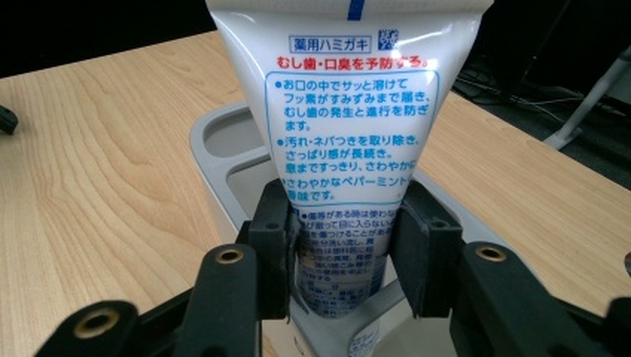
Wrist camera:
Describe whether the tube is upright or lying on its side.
The tube is upright.
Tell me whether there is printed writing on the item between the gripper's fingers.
Yes, it has Japanese writing printed on it.
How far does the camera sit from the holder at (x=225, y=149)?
The holder at (x=225, y=149) sits about 15.5 centimetres away.
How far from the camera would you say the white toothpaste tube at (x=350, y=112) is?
7.1 centimetres or so.
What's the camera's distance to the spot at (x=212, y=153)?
About 14.7 centimetres from the camera.
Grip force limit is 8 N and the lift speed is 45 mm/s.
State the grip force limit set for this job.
8 N
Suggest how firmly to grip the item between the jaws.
Gently, to avoid squeezing out the contents.
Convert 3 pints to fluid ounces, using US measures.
Three US pints equal 48 US fluid ounces.
